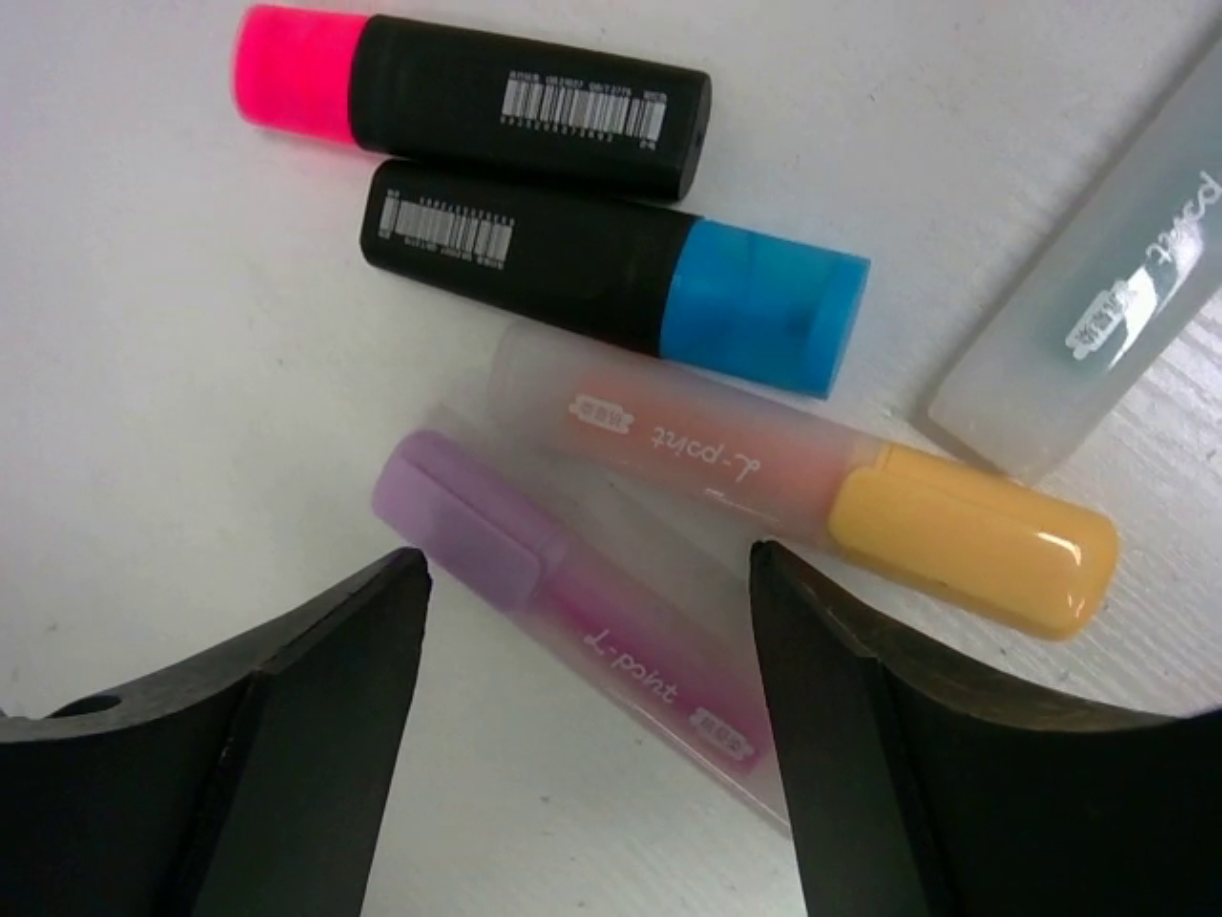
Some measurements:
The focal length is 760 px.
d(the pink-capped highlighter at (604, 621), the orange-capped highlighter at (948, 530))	0.066 m
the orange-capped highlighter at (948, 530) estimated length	0.116 m
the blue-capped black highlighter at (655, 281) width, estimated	0.025 m
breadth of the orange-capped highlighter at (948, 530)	0.022 m
